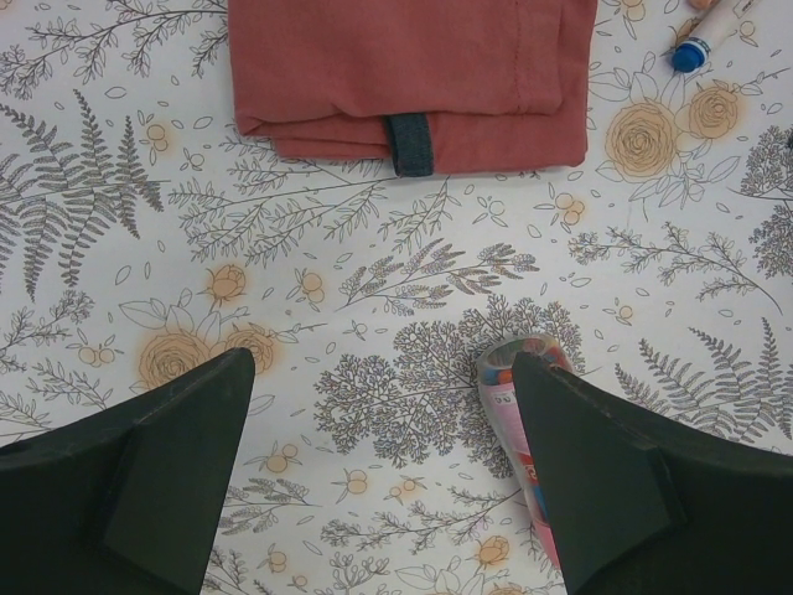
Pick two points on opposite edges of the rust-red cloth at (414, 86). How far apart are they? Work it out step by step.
Actual span ≈ 16.9 cm
Edges: (234, 86), (585, 86)
Apparent span = 585 - 234 = 351 px
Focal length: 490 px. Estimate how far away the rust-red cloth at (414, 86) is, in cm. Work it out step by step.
Distance = focal length * actual span / apparent span = 490 * 16.9 / 351 = 23.6 cm
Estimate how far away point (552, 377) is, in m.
0.12
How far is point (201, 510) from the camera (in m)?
0.11
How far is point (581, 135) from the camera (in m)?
0.24
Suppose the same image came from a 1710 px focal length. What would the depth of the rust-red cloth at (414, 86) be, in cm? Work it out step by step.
Distance = focal length * actual span / apparent span = 1710 * 16.9 / 351 = 82.3 cm
